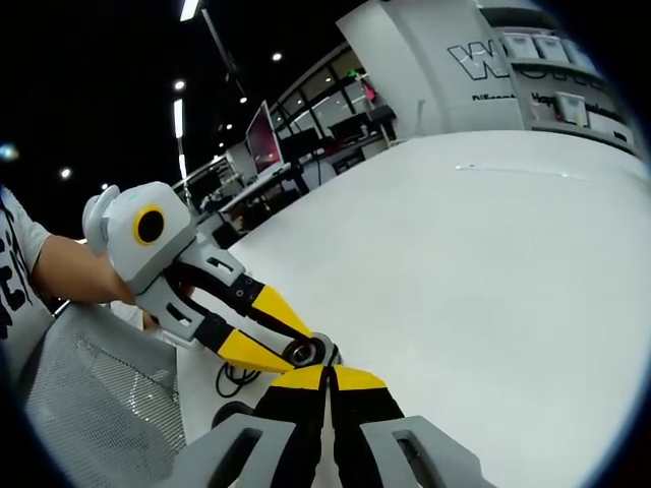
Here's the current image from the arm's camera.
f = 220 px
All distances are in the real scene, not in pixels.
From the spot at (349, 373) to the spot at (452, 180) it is 359 mm.
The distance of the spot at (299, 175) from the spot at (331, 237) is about 552 mm.
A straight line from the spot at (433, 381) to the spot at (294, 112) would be 4695 mm long.
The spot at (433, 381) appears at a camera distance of 99 mm.
